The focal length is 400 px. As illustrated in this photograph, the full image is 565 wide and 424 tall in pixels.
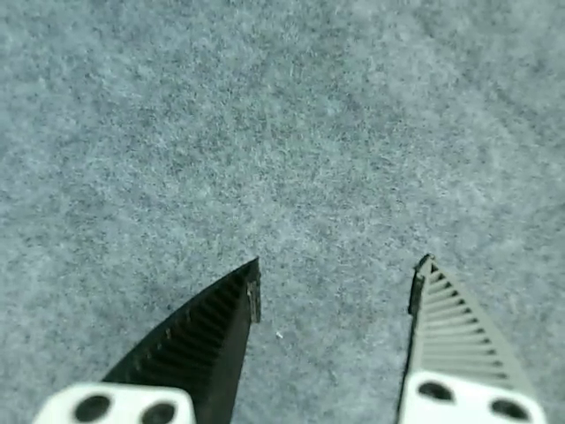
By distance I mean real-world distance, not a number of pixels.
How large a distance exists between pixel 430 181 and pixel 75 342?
15.1cm

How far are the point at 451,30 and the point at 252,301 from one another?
11.1 cm

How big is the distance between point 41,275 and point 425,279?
0.142 metres

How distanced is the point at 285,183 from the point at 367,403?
94 millimetres

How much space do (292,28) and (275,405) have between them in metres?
0.143

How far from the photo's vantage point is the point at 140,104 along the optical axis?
143 millimetres

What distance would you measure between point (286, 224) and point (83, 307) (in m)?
0.087

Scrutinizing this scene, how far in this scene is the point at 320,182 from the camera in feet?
0.480

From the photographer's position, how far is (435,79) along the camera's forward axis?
13.8 centimetres

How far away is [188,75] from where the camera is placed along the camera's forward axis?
5.55 inches

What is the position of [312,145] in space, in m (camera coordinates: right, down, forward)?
(0.011, -0.024, 0.144)

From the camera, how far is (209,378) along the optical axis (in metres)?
0.084

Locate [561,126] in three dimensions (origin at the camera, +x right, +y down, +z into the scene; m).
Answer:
(0.098, -0.030, 0.140)

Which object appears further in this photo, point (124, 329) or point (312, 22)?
point (124, 329)

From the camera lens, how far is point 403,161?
144 mm

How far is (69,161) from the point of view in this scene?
0.148 meters

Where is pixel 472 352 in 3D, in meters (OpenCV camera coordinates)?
(0.040, 0.030, 0.085)

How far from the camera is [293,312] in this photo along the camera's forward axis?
156 millimetres

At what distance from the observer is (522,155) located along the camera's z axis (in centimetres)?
14.2

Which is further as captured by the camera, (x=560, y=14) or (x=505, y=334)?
(x=505, y=334)
